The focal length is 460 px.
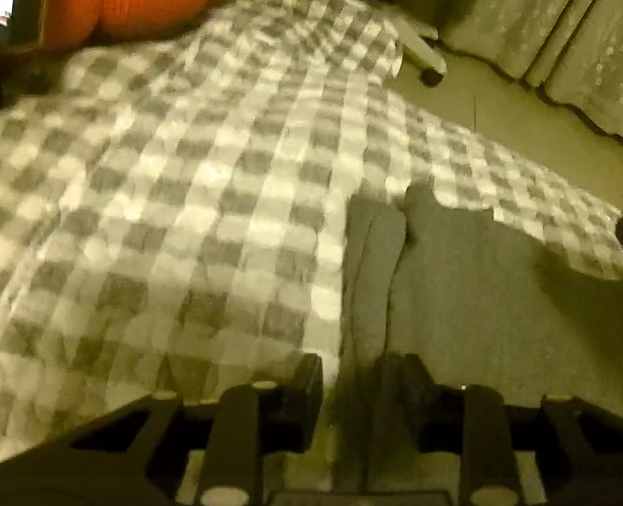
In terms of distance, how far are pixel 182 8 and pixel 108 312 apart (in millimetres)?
273

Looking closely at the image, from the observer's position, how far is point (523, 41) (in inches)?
59.73

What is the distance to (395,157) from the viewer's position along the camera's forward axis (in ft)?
0.97

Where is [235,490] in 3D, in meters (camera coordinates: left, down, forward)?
(0.013, 0.038, 0.067)

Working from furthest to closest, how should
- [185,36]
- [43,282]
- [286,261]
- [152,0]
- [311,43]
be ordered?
[311,43] > [185,36] > [152,0] > [286,261] > [43,282]

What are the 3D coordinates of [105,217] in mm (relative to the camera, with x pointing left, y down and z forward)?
(99, -17, 207)

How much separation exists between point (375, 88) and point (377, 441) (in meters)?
0.29

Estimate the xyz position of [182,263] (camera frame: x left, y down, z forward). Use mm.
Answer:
(57, 4, 200)

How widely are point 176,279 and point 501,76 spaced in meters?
1.82

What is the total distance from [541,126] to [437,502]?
1671 millimetres

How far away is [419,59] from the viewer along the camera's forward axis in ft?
4.52

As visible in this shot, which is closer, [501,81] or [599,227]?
[599,227]

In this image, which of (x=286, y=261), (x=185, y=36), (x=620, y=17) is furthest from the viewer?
(x=620, y=17)

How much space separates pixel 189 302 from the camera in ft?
0.62

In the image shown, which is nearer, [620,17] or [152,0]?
[152,0]

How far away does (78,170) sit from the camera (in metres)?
0.23

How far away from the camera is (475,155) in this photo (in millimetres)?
346

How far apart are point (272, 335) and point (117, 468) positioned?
12.0 centimetres

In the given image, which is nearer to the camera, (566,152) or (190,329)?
(190,329)

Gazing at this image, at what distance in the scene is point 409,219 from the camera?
0.796ft

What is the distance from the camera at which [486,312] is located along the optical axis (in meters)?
0.22

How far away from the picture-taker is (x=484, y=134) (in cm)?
126.4

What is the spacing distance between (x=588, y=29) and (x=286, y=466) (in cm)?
183.5
